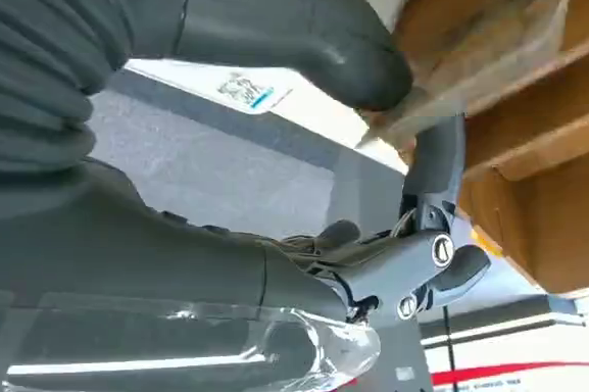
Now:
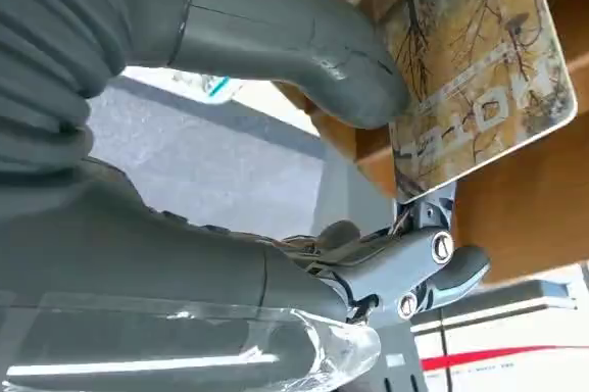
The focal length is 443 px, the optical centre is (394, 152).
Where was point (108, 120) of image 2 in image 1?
[123, 130]
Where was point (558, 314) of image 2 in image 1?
[566, 330]
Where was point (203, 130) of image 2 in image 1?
[216, 140]
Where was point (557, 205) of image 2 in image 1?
out of view
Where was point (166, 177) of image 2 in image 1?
[178, 186]
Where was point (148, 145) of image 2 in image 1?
[161, 154]
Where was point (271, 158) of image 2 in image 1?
[281, 169]
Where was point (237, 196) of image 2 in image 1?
[247, 206]
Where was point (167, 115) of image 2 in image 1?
[181, 125]
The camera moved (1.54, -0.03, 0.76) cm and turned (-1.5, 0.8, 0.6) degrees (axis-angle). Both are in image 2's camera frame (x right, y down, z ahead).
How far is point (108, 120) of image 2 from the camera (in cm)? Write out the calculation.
Match in image 1: (123, 130)
Lens distortion: small
Corrected for the turn = (123, 130) rotated by (1.5, -0.8, -0.6) degrees = (114, 121)
Shift in x = 114 − 108 = 6 px, too small to triangulate
Depth ≈ 151.9 cm
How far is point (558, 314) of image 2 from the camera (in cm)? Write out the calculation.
Match in image 1: (566, 330)
Lens distortion: small
Corrected for the turn = (566, 330) rotated by (1.5, -0.8, -0.6) degrees = (559, 314)
Shift in x = 559 − 558 = 1 px, too small to triangulate
Depth ≈ 493.6 cm
